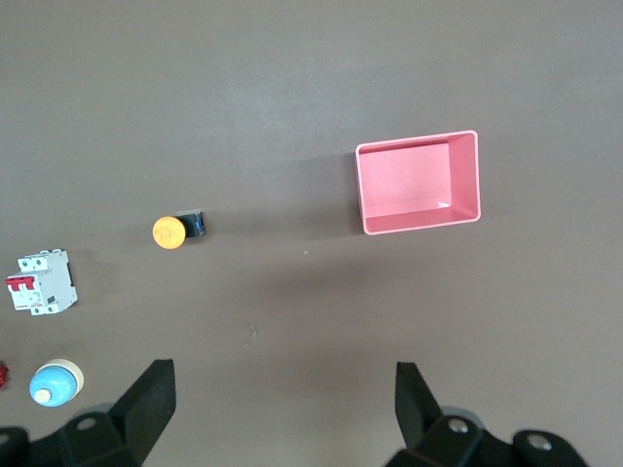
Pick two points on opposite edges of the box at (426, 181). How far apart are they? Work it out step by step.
Real size ~ 15.2 cm
Edges: (359, 190), (478, 175)
Apparent size = sqrt((478 - 359)**2 + (190 - 175)**2) = 120 px
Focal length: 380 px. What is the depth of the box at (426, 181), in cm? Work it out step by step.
Depth = focal length * real size / apparent size = 380 * 15.2 / 120 = 48.1 cm
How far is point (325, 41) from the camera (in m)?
0.478
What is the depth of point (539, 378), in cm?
58.5
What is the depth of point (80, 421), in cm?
10.7
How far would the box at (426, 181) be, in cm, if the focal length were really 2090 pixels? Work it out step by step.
Depth = focal length * real size / apparent size = 2090 * 15.2 / 120 = 264.7 cm
